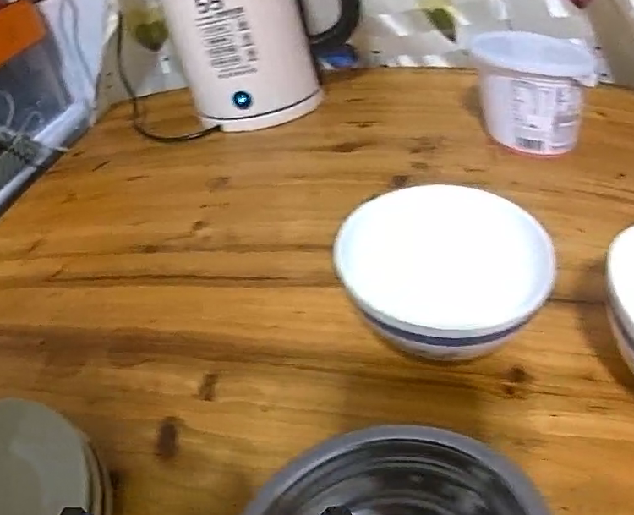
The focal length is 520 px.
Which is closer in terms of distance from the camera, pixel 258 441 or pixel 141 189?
pixel 258 441

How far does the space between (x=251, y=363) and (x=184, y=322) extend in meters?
0.062

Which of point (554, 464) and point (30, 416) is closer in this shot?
point (554, 464)

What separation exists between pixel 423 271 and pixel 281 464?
130 millimetres

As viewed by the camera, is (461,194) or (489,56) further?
(489,56)

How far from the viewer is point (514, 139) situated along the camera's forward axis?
43.4 cm

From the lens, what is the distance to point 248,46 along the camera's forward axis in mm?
490

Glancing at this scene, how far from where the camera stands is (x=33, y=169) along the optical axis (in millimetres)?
652

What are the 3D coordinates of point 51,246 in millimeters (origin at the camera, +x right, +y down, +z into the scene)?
(-243, -19, 441)

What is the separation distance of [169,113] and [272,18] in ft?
0.730

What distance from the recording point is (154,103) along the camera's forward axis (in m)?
0.689

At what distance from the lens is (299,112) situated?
1.807 feet

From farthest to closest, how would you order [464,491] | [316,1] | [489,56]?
1. [316,1]
2. [489,56]
3. [464,491]

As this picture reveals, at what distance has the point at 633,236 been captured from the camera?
247 mm

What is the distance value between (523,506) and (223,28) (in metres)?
0.469

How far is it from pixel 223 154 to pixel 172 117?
0.163 metres

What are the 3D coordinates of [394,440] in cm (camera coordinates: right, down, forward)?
(3.3, 7.2, 20.0)

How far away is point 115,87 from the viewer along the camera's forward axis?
26.67 inches

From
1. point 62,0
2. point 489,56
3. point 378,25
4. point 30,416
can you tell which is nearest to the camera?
point 30,416

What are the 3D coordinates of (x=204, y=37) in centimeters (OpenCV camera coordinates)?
(-9.8, -22.6, 48.4)

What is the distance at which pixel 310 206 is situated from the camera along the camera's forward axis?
41.0 cm

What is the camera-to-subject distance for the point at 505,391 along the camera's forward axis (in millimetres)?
256

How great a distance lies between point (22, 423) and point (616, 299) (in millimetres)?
315
